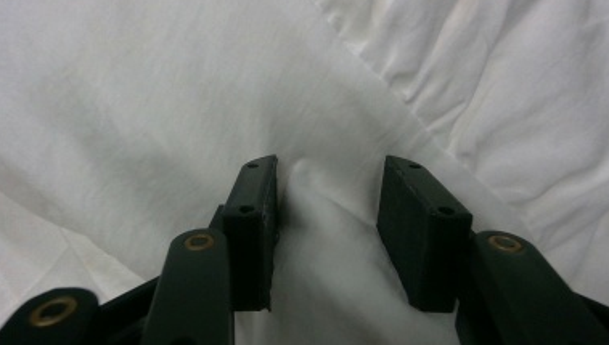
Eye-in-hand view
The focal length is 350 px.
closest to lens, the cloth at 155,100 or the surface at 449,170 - The surface at 449,170
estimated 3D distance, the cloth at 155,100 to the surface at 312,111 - 73 millimeters
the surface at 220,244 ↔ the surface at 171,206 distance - 91 millimeters
